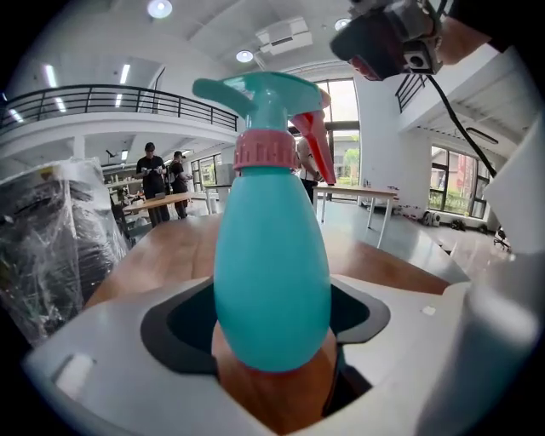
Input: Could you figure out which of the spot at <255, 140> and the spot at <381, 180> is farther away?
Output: The spot at <381, 180>
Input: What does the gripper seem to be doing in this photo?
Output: It seems to be reaching for or grasping the spray bottle in front of it.
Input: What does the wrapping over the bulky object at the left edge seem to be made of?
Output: It seems to be made of clear plastic film.
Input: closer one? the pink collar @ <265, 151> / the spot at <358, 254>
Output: The pink collar @ <265, 151>
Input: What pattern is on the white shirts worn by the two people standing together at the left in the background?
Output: Their shirts aren't white; the two people are wearing dark clothing.
